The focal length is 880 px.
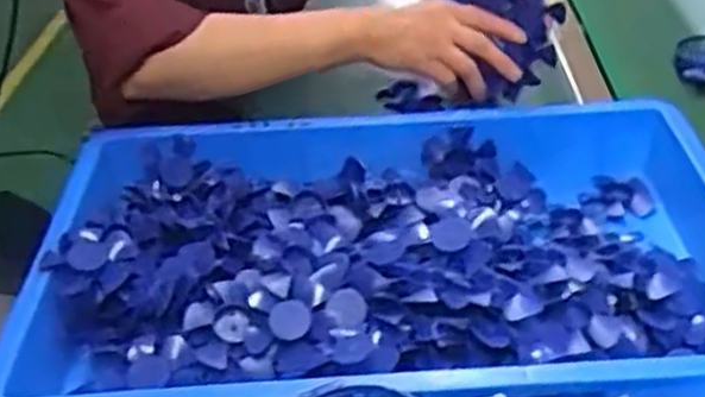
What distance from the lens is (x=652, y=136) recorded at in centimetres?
82.0

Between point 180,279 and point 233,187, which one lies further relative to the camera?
point 233,187

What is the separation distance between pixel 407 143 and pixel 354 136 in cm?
5.0

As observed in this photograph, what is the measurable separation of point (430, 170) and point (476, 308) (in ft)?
0.817

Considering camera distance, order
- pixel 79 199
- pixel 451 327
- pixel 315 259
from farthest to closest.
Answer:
pixel 79 199
pixel 315 259
pixel 451 327

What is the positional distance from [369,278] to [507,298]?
115 mm

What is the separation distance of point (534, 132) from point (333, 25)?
218 millimetres

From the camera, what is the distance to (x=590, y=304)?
62.2 centimetres

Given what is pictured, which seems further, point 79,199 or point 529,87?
point 529,87

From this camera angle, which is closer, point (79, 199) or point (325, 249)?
point (325, 249)

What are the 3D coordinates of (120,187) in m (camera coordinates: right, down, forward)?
(-0.203, -0.009, 0.786)

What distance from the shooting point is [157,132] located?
2.690 feet

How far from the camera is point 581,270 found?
0.627m

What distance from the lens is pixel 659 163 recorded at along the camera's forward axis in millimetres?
817

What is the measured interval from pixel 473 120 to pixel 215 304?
1.051 feet

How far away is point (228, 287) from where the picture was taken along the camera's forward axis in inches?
26.79

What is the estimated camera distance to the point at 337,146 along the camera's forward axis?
2.756ft

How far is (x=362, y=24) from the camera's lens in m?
0.872

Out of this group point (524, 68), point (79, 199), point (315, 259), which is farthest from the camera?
point (524, 68)

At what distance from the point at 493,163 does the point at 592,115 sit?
10.3 centimetres

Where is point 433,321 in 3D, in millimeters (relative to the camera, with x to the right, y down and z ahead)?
(57, 87, 614)

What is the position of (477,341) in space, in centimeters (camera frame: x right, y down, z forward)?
(8.6, 9.8, 59.5)

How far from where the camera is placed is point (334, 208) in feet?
2.593
